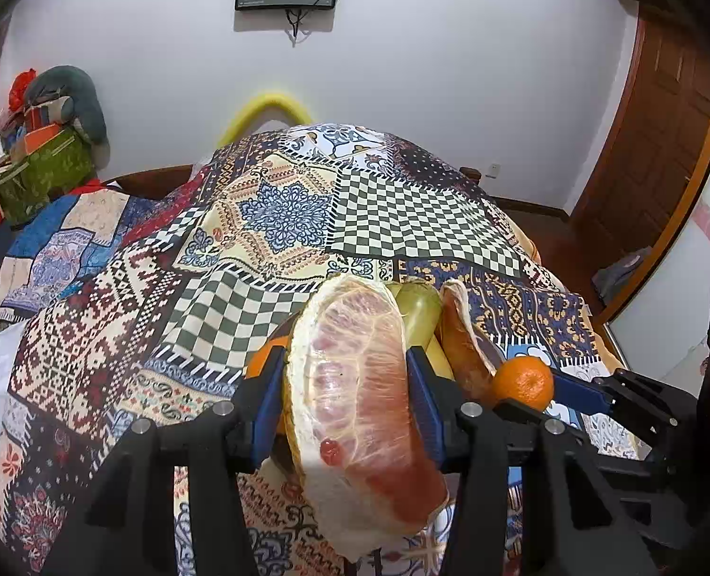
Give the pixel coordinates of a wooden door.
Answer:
[651,131]

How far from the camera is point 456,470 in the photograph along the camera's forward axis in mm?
66

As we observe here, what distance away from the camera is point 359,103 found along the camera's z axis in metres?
1.13

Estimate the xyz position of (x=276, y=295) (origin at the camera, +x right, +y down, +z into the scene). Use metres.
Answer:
(-0.074, 0.007, 0.268)

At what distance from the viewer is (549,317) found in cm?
29.1

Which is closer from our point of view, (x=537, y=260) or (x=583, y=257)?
(x=537, y=260)

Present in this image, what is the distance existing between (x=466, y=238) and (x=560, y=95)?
1.65 metres

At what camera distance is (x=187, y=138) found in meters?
1.06

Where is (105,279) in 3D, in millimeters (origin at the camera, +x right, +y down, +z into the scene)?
(-244, -6, 207)

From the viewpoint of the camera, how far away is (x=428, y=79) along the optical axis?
106.0cm

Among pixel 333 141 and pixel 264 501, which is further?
pixel 333 141

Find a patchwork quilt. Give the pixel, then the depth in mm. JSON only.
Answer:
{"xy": [281, 221], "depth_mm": 349}

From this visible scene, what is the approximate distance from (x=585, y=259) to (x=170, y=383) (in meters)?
2.16

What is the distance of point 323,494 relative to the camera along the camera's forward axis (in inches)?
3.10

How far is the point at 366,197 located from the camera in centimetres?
41.6

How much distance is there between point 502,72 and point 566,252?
3.833ft

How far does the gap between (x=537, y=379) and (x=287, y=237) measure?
0.29 meters

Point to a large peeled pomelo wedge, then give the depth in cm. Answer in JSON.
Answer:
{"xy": [358, 391], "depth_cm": 10.0}

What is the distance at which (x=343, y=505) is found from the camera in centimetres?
7.8

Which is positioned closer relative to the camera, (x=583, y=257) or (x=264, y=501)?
(x=264, y=501)
